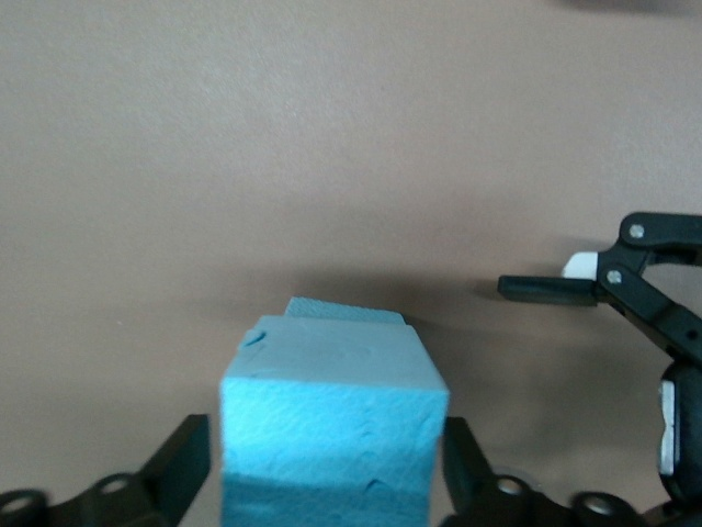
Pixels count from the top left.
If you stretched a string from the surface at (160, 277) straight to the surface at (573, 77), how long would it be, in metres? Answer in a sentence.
The distance separating the surface at (160, 277) and the surface at (573, 77) is roughly 0.232 m.

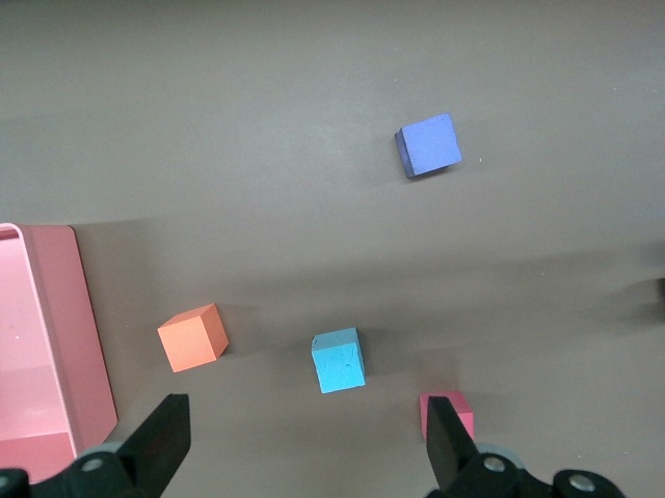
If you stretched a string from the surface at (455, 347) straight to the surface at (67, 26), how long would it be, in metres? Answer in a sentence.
The distance separating the surface at (455, 347) and the surface at (67, 26) is roughly 0.669 m.

